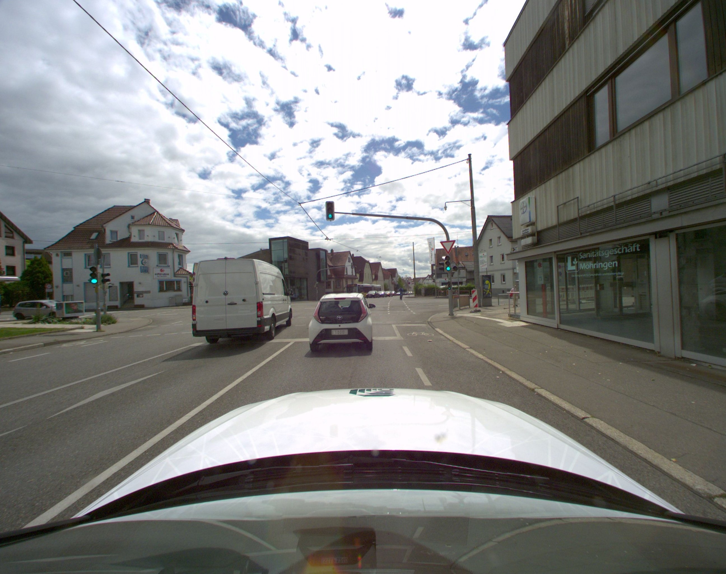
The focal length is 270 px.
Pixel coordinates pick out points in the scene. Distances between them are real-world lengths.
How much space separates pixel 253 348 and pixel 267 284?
2.06 metres

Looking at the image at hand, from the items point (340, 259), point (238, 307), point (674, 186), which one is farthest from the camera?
point (340, 259)

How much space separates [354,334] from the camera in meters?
6.49

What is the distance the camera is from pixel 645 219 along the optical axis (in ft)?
16.6

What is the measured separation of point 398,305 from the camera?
2426 centimetres

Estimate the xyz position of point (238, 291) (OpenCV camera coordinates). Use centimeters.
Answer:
(-359, 17, 750)

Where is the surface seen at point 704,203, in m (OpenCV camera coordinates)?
(5.49, -1.31, 4.43)

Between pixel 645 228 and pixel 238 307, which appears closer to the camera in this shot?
pixel 645 228

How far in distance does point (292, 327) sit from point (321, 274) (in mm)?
39589

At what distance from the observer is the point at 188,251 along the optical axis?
37.6 metres

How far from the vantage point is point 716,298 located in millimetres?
7808

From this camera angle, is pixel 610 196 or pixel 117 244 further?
pixel 117 244

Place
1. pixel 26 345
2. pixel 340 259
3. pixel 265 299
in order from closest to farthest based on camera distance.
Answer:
pixel 265 299 < pixel 26 345 < pixel 340 259

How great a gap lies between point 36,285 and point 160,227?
2002cm

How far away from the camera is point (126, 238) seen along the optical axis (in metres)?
33.9

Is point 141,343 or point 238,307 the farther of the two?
point 141,343

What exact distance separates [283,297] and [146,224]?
34.1m

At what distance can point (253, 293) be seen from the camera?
758cm

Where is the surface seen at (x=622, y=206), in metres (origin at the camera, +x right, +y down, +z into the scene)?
(5.34, -1.63, 5.70)

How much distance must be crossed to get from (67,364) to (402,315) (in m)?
13.3

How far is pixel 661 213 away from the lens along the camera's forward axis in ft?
16.7

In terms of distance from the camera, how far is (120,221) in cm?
3394

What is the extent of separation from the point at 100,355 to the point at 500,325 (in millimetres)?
12508
